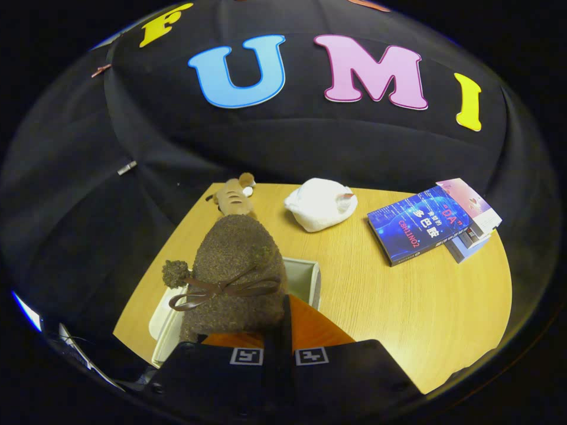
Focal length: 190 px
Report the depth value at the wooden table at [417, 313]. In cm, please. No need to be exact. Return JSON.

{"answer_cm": 29}

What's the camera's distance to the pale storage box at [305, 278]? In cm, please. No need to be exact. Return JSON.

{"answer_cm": 27}

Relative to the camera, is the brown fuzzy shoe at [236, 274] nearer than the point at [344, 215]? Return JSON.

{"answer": true}

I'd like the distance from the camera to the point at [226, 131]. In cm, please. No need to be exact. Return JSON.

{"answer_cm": 64}

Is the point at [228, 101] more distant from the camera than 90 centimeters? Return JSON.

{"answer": false}

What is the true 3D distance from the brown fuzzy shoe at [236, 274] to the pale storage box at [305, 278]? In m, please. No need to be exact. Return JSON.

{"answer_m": 0.17}

